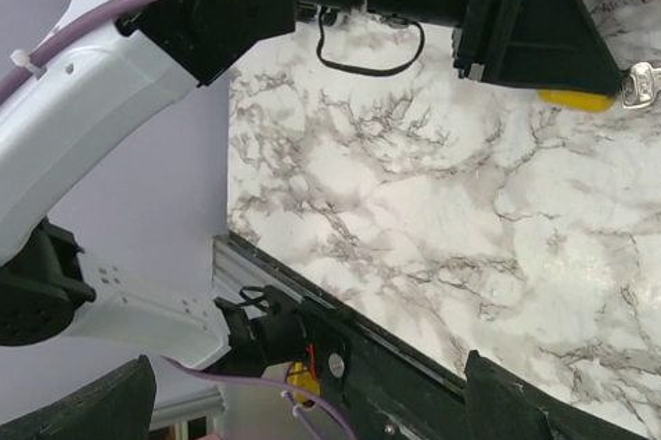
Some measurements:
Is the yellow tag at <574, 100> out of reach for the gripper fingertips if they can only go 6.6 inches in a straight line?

yes

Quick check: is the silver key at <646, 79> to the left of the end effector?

no

